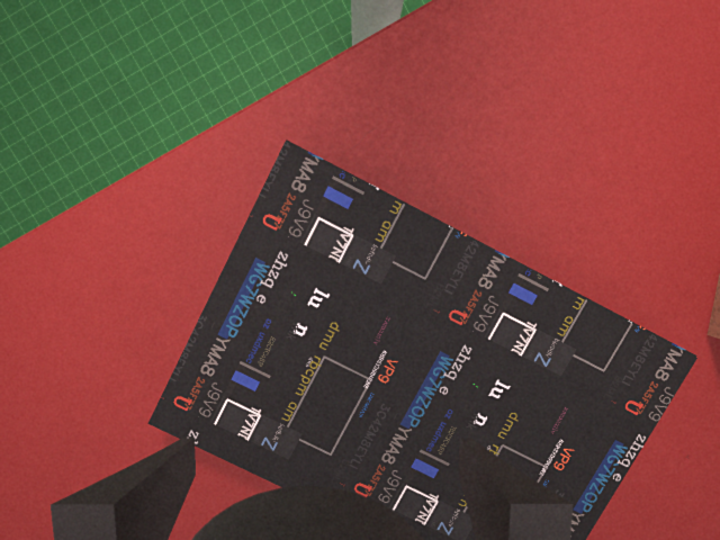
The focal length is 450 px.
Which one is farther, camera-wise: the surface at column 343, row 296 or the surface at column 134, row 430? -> the surface at column 134, row 430
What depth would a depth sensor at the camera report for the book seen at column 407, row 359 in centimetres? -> 22.1 centimeters
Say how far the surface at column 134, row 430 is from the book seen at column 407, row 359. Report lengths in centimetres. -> 16.0 centimeters
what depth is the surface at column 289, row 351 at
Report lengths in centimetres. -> 22.0 centimeters
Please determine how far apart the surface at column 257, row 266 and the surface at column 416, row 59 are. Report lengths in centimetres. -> 13.3 centimeters
